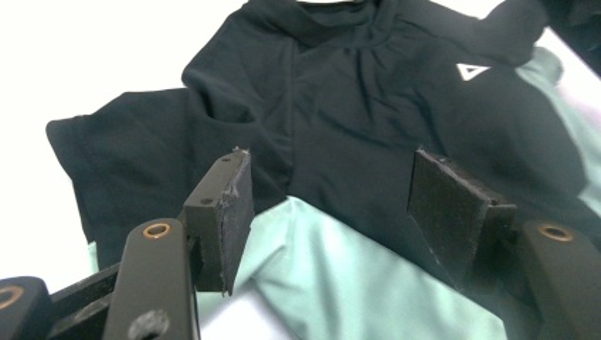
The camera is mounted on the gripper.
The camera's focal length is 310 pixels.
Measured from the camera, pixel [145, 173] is 145 mm away.
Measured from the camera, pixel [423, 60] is 263 mm away.
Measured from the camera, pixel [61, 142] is 142 mm away.
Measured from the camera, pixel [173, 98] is 164 mm away.
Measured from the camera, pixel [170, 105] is 162 mm away.
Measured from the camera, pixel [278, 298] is 138 mm away.
